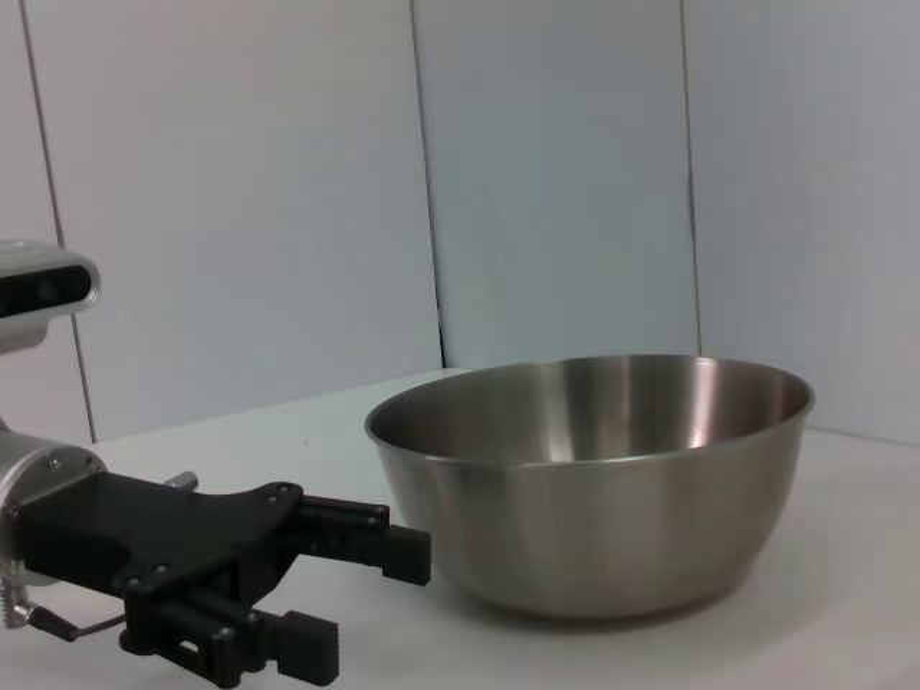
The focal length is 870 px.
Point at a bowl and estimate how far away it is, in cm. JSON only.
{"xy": [592, 482], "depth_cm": 34.7}
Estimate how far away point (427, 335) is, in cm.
105.4
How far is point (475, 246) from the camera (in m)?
0.987
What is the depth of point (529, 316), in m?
0.929
